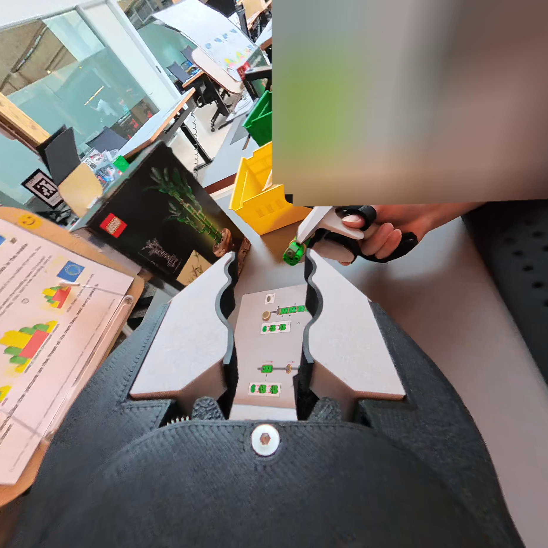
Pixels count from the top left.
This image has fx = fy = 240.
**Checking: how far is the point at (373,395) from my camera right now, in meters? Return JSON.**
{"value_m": 0.062}

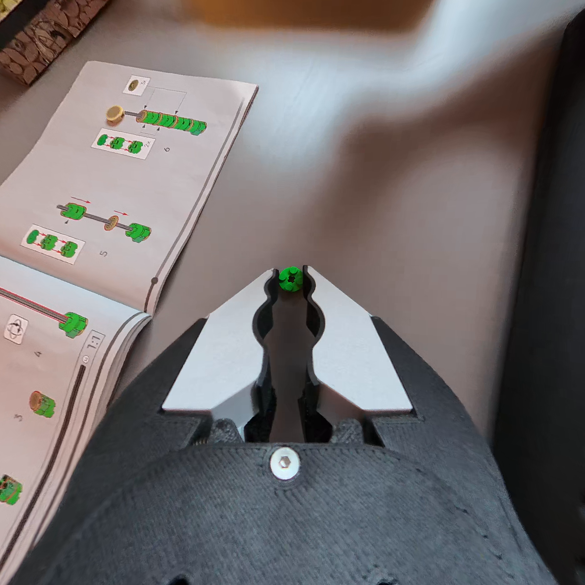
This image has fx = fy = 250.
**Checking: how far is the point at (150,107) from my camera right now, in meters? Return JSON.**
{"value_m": 0.206}

